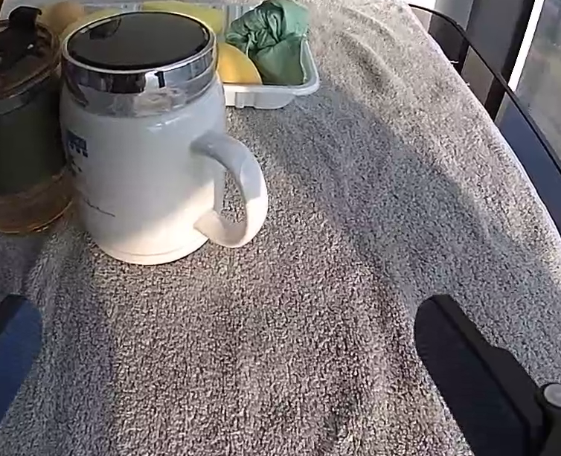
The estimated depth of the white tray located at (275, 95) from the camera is 0.342 metres.
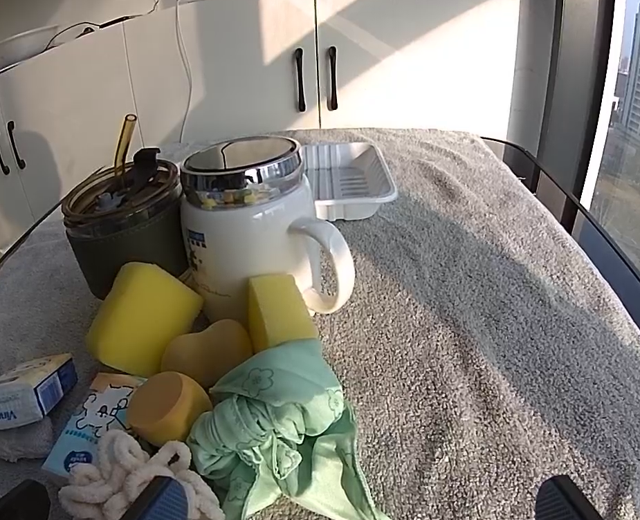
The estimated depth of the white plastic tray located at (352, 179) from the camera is 0.516 metres.
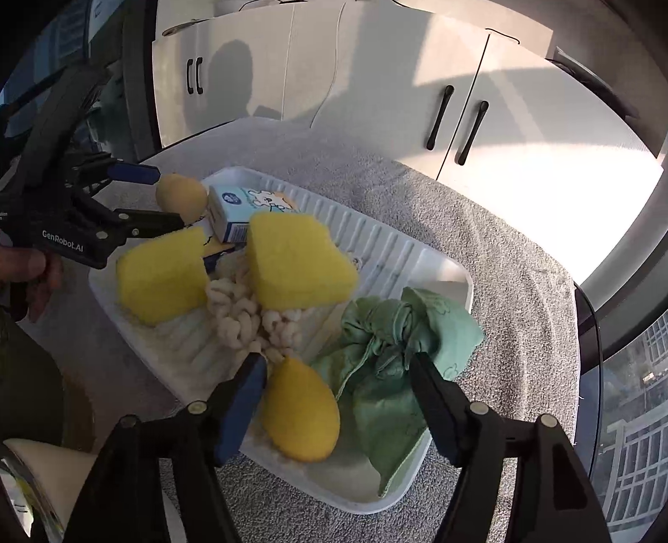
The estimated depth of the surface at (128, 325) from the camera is 0.127 metres.
